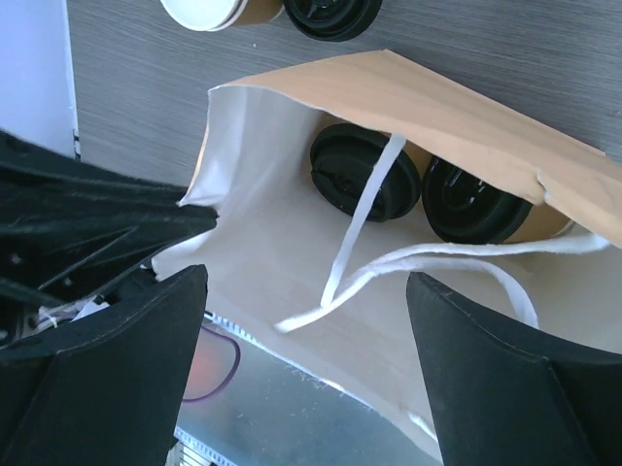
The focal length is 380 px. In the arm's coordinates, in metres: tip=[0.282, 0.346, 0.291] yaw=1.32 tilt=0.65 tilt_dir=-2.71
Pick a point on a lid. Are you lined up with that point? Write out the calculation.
Lid: at (467, 211)
Going straight down, the gripper lands at: (395, 190)
Offset right in the picture ≈ 0.049 m
Offset up in the picture ≈ -0.011 m
Picture right, in the arm's axes = (cos(yaw), sin(yaw)) = (cos(1.32), sin(1.32)) = (0.248, 0.969)
Picture up, in the arm's axes = (-sin(yaw), cos(yaw)) = (-0.969, 0.248)
Move = offset right × picture right + offset up × picture up = 0.049 × (0.248, 0.969) + (-0.011) × (-0.969, 0.248) = (0.023, 0.045) m
Goal = tip + move = (0.282, 0.346) + (0.023, 0.045) = (0.305, 0.391) m
Distance to move = √(0.023² + 0.045²) = 0.051 m
Lined up (within 0.02 m)? 0.051 ≥ 0.02, so no
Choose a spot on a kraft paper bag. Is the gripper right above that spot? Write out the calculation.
Kraft paper bag: at (268, 254)
Going straight down, the gripper lands at: (395, 190)
Offset right in the picture ≈ -0.055 m
Offset up in the picture ≈ -0.027 m
Picture right, in the arm's axes = (cos(yaw), sin(yaw)) = (cos(1.32), sin(1.32)) = (0.248, 0.969)
Picture up, in the arm's axes = (-sin(yaw), cos(yaw)) = (-0.969, 0.248)
Move = offset right × picture right + offset up × picture up = -0.055 × (0.248, 0.969) + (-0.027) × (-0.969, 0.248) = (0.013, -0.060) m
Goal = tip + move = (0.282, 0.346) + (0.013, -0.060) = (0.295, 0.286) m
Distance to move = √(0.013² + (-0.060)²) = 0.061 m
Lined up (within 0.02 m)? 0.061 ≥ 0.02, so no
